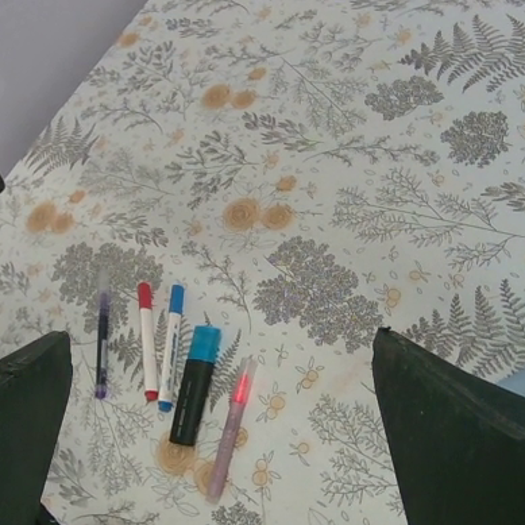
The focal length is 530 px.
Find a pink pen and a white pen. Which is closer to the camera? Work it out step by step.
Pink pen: at (249, 365), depth ≈ 46.0 cm
White pen: at (177, 293), depth ≈ 52.3 cm
Depths: 46.0 < 52.3
Closer: pink pen
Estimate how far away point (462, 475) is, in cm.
9.3
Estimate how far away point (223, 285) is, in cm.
51.3
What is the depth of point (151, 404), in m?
0.49
